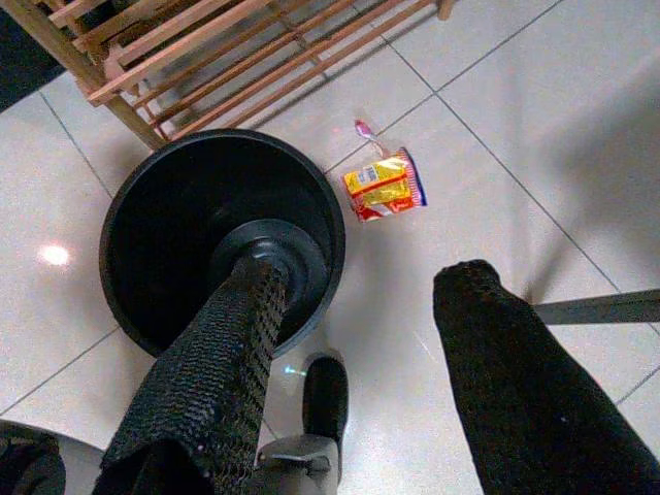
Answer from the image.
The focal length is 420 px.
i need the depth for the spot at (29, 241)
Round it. The estimated depth of the spot at (29, 241) from the camera is 72 centimetres.
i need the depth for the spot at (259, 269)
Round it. The estimated depth of the spot at (259, 269) from the camera is 9 centimetres.
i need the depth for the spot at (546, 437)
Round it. The estimated depth of the spot at (546, 437) from the camera is 6 centimetres.
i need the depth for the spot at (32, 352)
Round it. The estimated depth of the spot at (32, 352) from the camera is 67 centimetres.
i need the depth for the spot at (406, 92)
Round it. The estimated depth of the spot at (406, 92) from the camera is 75 centimetres.
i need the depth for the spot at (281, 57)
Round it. The estimated depth of the spot at (281, 57) from the camera is 75 centimetres.
